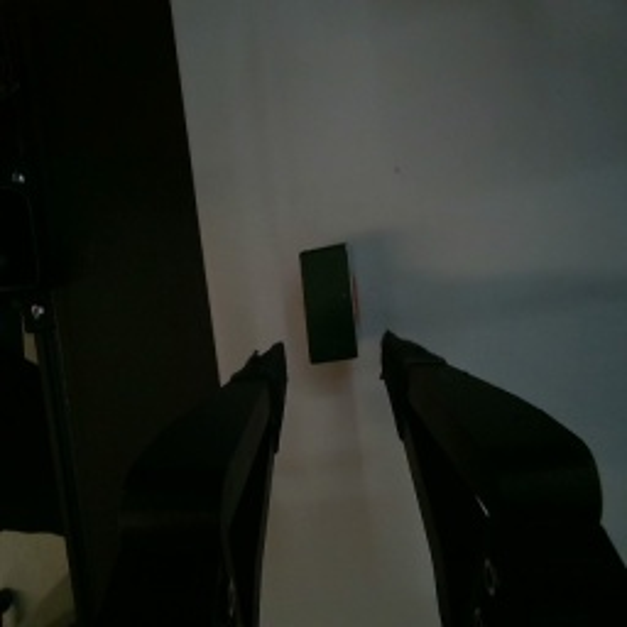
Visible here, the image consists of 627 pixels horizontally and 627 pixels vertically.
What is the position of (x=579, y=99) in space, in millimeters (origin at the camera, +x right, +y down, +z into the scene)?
(121, -74, 175)

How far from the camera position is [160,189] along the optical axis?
0.204m

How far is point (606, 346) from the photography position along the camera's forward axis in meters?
0.180

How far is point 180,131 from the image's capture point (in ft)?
0.658

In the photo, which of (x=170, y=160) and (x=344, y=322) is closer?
(x=344, y=322)

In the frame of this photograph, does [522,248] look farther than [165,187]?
No

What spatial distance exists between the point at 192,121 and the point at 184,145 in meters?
0.010

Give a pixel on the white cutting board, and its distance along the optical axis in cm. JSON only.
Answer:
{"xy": [488, 197], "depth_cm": 18.3}

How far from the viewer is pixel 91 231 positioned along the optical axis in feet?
0.692

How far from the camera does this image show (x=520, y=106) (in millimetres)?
178

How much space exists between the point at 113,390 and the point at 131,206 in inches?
3.06

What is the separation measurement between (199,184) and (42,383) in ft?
0.425

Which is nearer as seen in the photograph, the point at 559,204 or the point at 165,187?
the point at 559,204

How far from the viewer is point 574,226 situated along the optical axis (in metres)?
0.179

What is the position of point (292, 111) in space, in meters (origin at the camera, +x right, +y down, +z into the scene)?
(-0.012, -0.077, 0.192)

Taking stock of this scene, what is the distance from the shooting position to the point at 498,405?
3.50 inches

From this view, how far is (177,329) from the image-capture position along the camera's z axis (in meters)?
0.208

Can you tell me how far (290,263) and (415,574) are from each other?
138mm
